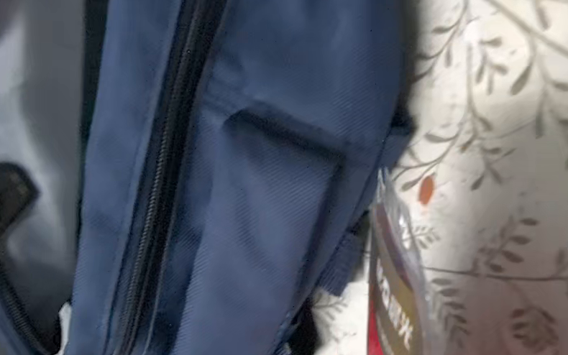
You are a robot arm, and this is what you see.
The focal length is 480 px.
The depth of the spot at column 165, row 31 is 0.165 m.
Between the spot at column 52, row 59 and the spot at column 436, row 56, the object deeper in the scene is the spot at column 52, row 59.
The range from the camera to the spot at column 75, row 70 is 0.227 m.
Between the spot at column 162, row 2 and the spot at column 80, row 152, the nearer to the camera turns out to be the spot at column 162, row 2.
The estimated depth of the spot at column 342, row 93 from the camera is 0.160 m.
Measured in 3D, the distance from the spot at column 342, row 93 to the spot at column 165, row 31 is 0.056 m.
